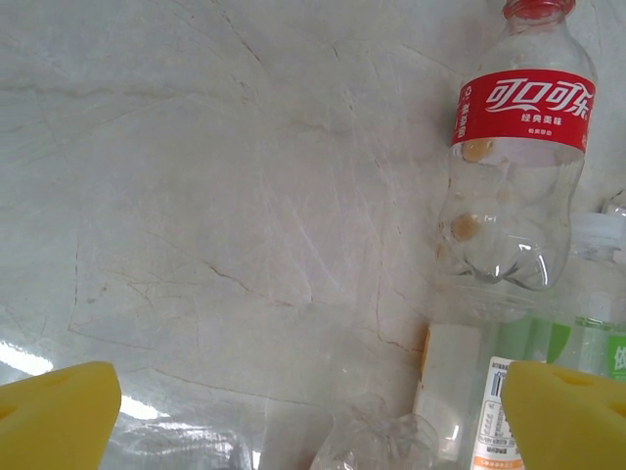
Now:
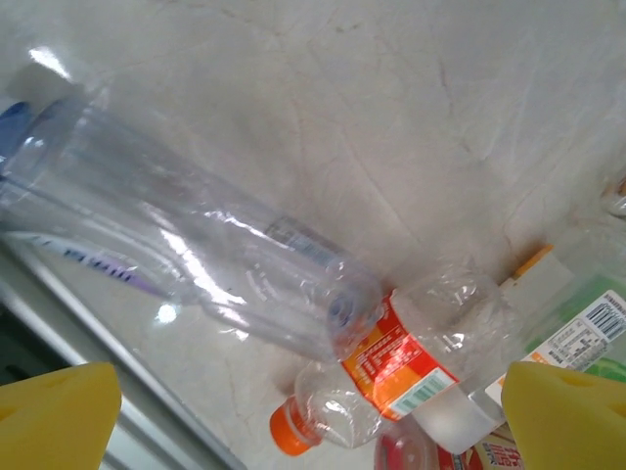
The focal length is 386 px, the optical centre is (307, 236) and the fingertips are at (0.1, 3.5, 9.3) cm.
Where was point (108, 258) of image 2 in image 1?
out of view
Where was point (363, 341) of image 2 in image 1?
out of view
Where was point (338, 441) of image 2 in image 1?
out of view
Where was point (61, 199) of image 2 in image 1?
out of view
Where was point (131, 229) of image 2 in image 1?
out of view
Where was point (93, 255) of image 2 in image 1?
out of view
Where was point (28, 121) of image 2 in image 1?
out of view
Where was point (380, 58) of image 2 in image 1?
[146, 295]
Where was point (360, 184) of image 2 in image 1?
[209, 399]
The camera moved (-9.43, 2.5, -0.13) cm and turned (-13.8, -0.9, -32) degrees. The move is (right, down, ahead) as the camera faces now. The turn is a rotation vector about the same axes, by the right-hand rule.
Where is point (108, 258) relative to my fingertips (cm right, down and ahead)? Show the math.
Match in image 1: out of view, so can't triangulate
Depth ≈ 14.8 cm
Right of the camera = (x - centre x) · depth / focal length = (108 - 307) · 14.8 / 386 = -7.6 cm
Down from the camera = (y - centre y) · depth / focal length = (258 - 236) · 14.8 / 386 = 0.8 cm
From the fingertips = (right, down, depth) - fingertips = (-7.6, 0.8, 14.8) - (0.1, 3.5, 9.3) = (-7.7, -2.7, 5.5) cm
Between the fingers? no
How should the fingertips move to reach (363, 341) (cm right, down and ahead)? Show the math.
Match in image 1: out of view, so can't triangulate
Depth ≈ 19.9 cm
Right of the camera = (x - centre x) · depth / focal length = (363 - 307) · 19.9 / 386 = 2.9 cm
Down from the camera = (y - centre y) · depth / focal length = (341 - 236) · 19.9 / 386 = 5.4 cm
From the fingertips = (right, down, depth) - fingertips = (2.9, 5.4, 19.9) - (0.1, 3.5, 9.3) = (2.8, 1.9, 10.6) cm
Between the fingers? no
